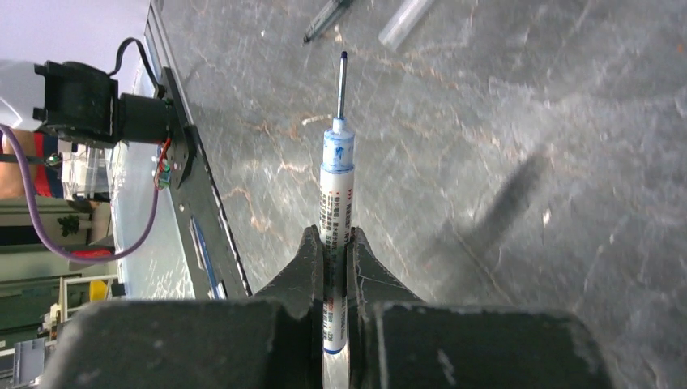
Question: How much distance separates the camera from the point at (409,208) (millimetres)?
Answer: about 176 mm

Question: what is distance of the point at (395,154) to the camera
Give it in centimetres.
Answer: about 18.3 cm

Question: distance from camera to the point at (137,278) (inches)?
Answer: about 26.0 in

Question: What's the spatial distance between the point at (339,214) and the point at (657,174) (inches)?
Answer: about 3.8 in

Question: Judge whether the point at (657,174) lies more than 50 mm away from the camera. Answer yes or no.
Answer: yes

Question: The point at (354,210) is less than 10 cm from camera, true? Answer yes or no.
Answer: no

